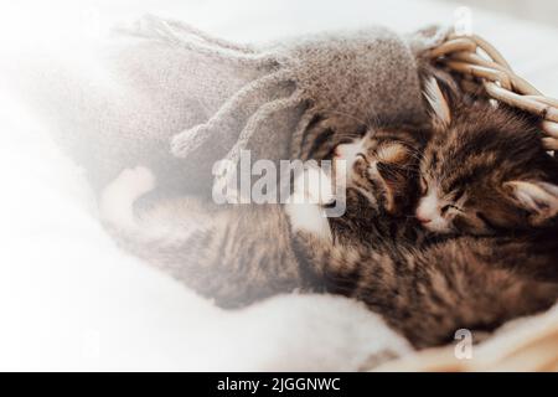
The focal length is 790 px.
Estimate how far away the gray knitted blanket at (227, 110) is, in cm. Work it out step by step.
Edges: (31, 99), (423, 110)
Physical size ≈ 20.8 cm
Size in the image = √((423 − 31)² + (110 − 99)²) = 392 px
Depth = focal length × physical size / size in the image = 790 × 20.8 / 392 = 41.9 cm
